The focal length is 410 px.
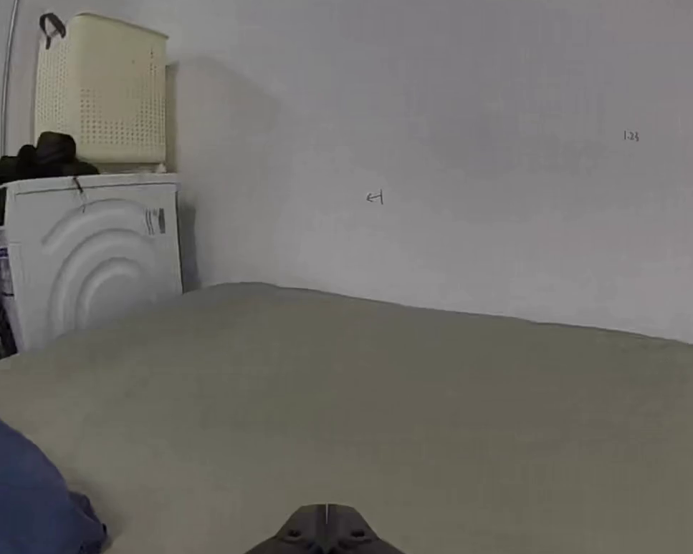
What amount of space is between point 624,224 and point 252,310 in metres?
0.913

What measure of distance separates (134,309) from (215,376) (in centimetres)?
60.9

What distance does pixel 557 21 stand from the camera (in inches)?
31.83

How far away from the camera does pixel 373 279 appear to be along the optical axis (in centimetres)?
110.7

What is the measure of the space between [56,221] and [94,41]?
1.844 ft

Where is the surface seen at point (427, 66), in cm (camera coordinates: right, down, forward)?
(20.8, -54.6, 95.6)

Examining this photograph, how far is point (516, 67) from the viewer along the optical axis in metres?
0.873

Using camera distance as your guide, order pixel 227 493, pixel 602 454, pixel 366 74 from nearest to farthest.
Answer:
pixel 227 493 → pixel 602 454 → pixel 366 74

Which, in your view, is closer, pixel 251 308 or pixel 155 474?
pixel 155 474

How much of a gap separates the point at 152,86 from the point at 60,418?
1.116 meters

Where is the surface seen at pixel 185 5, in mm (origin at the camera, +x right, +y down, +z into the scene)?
(-556, -996, 1193)

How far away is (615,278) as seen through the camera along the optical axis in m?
0.858

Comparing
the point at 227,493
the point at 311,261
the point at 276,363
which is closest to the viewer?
the point at 227,493

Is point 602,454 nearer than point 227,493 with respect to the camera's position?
No

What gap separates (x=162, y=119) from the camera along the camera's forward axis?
3.931 ft

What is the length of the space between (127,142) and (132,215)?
0.252 metres

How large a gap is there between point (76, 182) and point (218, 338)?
0.553 meters

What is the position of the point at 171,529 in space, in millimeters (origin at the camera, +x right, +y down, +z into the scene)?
(-137, 194, 256)

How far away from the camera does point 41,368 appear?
1.797 feet

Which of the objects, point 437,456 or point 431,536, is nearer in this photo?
point 431,536

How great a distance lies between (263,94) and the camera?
1147 mm

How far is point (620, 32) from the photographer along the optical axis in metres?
0.750

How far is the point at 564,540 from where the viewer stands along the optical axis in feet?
0.789
